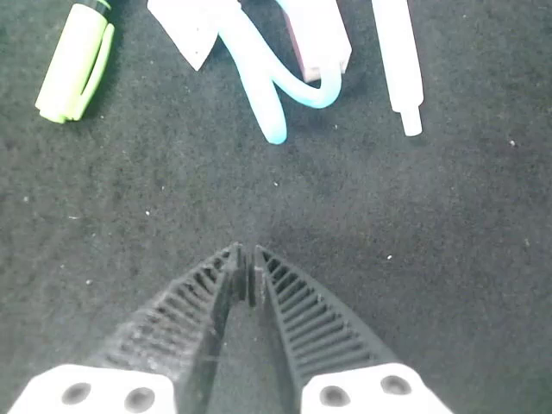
**Let me know the depth of the spot at pixel (x=182, y=149).**
15.6 centimeters.

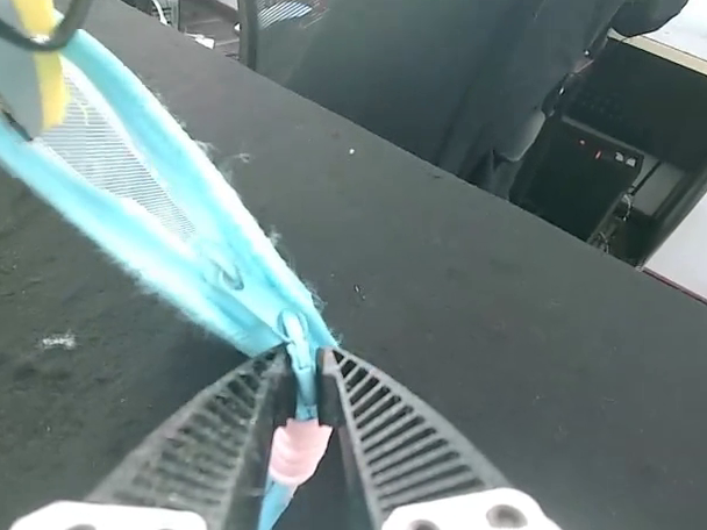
**Let me know the depth of the zipper slider at (x=291, y=329).**
14.2 centimeters.

